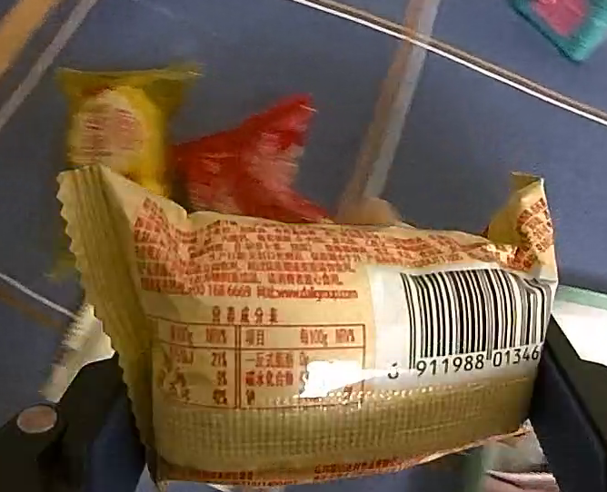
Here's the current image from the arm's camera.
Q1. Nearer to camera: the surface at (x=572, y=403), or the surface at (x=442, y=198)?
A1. From the camera's viewpoint, the closer of the surface at (x=572, y=403) and the surface at (x=442, y=198) is the surface at (x=572, y=403).

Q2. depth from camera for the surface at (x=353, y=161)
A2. The distance between the lens and the surface at (x=353, y=161) is 28.7 cm.

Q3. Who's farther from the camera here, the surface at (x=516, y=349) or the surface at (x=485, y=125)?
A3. Of the surface at (x=516, y=349) and the surface at (x=485, y=125), the more remote from the camera is the surface at (x=485, y=125).

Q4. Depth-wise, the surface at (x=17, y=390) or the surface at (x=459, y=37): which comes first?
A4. Measured from the camera, the closer of the surface at (x=17, y=390) and the surface at (x=459, y=37) is the surface at (x=17, y=390).

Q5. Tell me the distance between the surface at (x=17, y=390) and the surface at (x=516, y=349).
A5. The real-world distance between the surface at (x=17, y=390) and the surface at (x=516, y=349) is approximately 21.4 cm.

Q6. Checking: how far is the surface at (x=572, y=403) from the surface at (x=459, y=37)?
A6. The distance separating the surface at (x=572, y=403) and the surface at (x=459, y=37) is roughly 30.3 cm.

